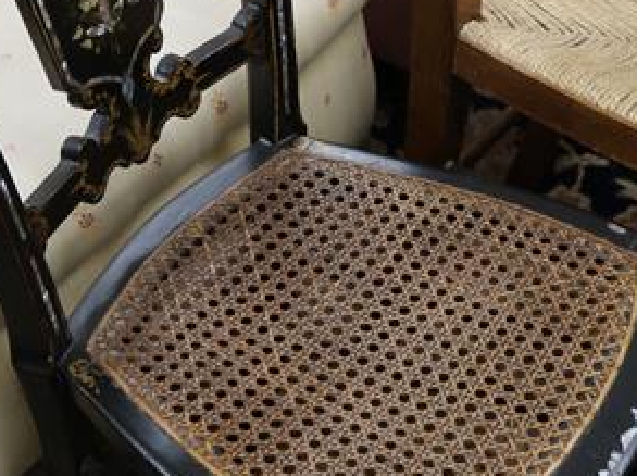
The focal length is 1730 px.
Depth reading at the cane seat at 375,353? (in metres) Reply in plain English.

Looking through the camera, the cane seat at 375,353 is about 1.22 m away.

